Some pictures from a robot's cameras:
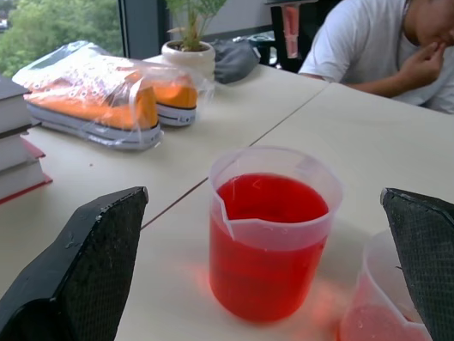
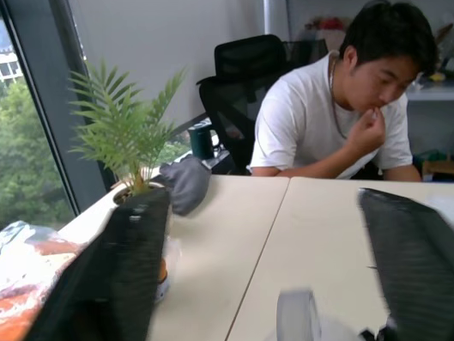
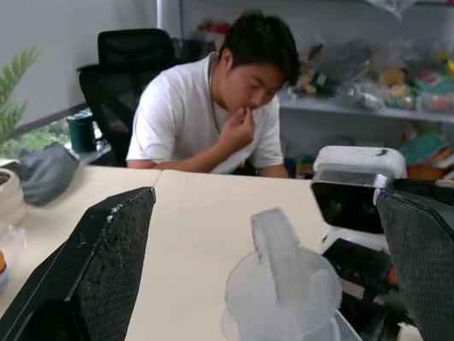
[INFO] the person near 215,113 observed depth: 99 cm
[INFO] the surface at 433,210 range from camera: 8 cm
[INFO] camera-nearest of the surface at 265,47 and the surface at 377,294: the surface at 377,294
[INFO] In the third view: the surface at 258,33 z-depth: 85 cm
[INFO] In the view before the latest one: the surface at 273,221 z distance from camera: 56 cm
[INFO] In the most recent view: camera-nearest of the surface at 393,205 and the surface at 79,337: the surface at 79,337
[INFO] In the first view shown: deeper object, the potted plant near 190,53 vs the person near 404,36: the person
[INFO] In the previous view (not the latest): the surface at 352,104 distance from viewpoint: 88 cm
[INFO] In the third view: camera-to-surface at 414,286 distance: 8 cm
